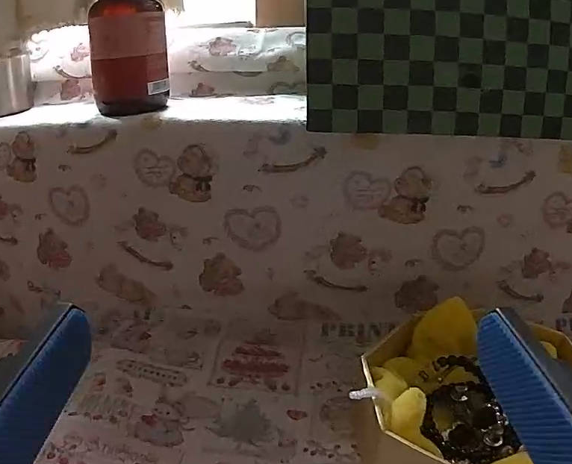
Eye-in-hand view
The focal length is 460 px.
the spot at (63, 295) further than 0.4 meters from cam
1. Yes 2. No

2. No

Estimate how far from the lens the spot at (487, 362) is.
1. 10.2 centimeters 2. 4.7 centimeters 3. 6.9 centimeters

1. 10.2 centimeters

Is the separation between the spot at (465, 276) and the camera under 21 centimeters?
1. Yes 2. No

2. No

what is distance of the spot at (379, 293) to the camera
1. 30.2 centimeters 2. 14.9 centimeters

1. 30.2 centimeters

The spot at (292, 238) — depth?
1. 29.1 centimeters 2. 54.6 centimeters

1. 29.1 centimeters

